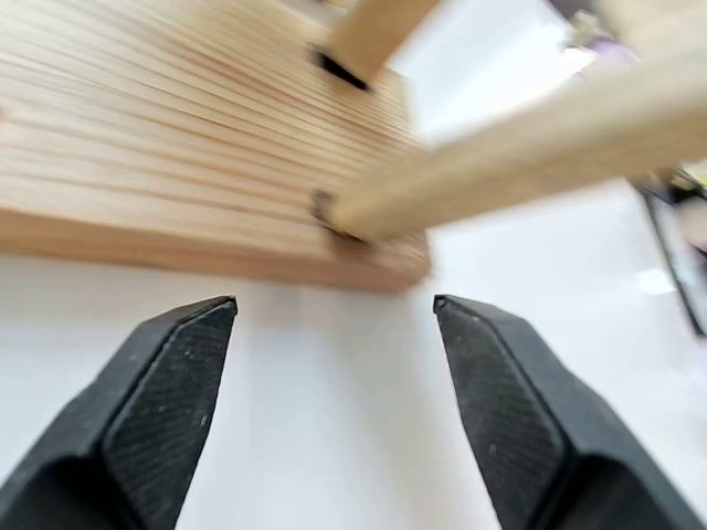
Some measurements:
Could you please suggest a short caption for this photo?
Gripper near a wooden piece

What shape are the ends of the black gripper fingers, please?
Tapered, narrowing towards the tips

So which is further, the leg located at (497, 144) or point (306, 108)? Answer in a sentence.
Out of the leg located at (497, 144) and point (306, 108), the one further from the camera is point (306, 108).

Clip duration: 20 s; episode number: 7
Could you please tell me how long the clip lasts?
The clip lasts 20 seconds.

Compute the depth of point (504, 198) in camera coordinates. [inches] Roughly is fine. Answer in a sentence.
The distance from the camera to point (504, 198) is 4 in.

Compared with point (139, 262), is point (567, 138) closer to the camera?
yes

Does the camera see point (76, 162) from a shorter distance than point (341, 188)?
yes

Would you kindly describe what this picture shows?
Two black gripper fingers are open over a white surface, facing a light wooden board with wooden rods attached to it.

